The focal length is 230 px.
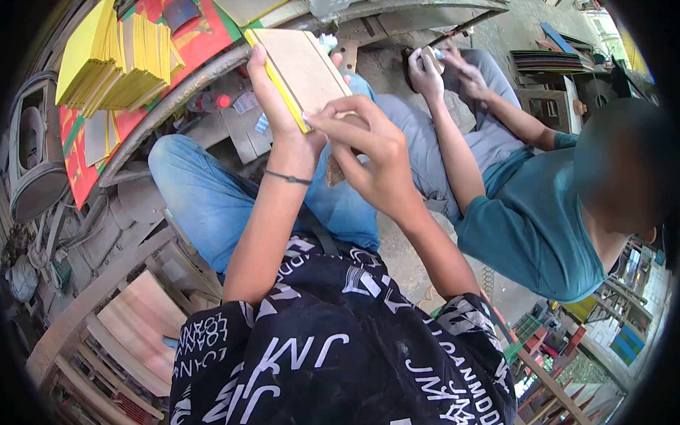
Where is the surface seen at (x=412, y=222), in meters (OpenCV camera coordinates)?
(0.078, 0.011, 0.233)

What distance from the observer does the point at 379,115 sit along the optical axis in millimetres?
185

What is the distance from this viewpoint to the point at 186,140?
1.252 feet

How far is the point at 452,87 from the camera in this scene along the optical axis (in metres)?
0.685

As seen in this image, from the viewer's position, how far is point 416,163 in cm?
47.7

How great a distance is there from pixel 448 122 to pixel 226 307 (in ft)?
1.642

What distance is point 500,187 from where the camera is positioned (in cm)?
44.7

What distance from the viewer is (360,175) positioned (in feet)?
0.661

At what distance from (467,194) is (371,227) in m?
0.210

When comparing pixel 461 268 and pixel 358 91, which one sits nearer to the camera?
pixel 461 268

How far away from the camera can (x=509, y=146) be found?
1.462 feet

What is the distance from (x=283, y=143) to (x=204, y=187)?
27.1cm

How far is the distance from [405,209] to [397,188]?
0.030 meters

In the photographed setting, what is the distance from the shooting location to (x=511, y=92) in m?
0.457

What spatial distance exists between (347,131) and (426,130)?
0.347 meters

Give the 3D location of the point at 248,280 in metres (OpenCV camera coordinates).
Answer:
(-0.112, 0.083, 0.250)

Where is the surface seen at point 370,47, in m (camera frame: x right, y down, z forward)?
(0.145, -0.777, 0.845)

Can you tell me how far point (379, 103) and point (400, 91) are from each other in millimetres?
638

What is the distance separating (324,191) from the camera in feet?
1.353
